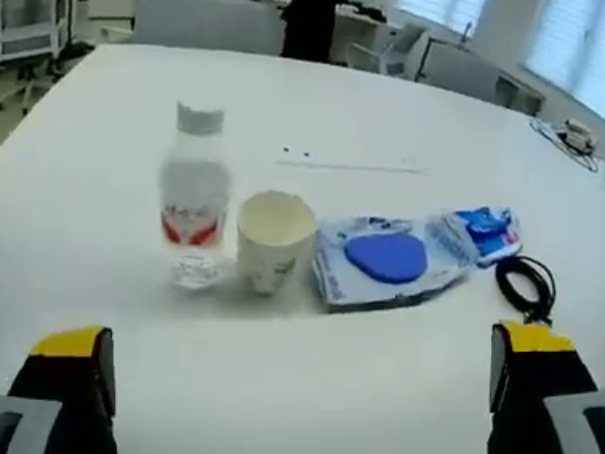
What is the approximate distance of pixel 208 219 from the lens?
25.4cm

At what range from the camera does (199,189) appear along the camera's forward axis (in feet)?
0.784

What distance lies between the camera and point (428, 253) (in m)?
0.409

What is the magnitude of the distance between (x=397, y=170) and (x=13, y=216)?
58.6 centimetres

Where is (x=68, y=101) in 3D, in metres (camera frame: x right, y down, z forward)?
(-0.451, -0.223, 0.498)

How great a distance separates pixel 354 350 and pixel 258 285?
10.8 centimetres

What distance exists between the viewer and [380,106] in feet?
2.636

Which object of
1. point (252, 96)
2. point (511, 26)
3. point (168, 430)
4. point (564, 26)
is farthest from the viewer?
point (511, 26)

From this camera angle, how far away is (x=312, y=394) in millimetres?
257

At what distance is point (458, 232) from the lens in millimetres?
426

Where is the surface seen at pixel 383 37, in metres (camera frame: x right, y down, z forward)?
(0.802, -1.830, 2.859)

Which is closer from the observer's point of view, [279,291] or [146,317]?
[146,317]

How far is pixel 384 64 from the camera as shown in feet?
7.638

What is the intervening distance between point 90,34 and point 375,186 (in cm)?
468.1

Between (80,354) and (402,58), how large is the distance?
113.84 inches

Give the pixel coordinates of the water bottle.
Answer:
(197, 203)

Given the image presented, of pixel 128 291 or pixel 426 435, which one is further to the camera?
pixel 128 291

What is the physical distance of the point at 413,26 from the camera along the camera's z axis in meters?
2.233
